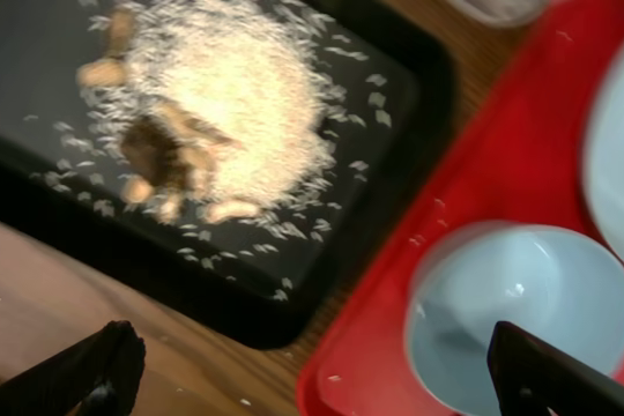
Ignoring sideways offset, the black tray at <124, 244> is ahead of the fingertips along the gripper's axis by 0.122 meters.
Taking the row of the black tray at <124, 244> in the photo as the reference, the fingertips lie below it.
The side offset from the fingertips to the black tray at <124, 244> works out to 0.116 meters left.
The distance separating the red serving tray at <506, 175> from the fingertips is 0.177 meters.
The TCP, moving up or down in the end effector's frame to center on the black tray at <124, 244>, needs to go 0.046 meters down.
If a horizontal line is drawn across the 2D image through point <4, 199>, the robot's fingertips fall below it.
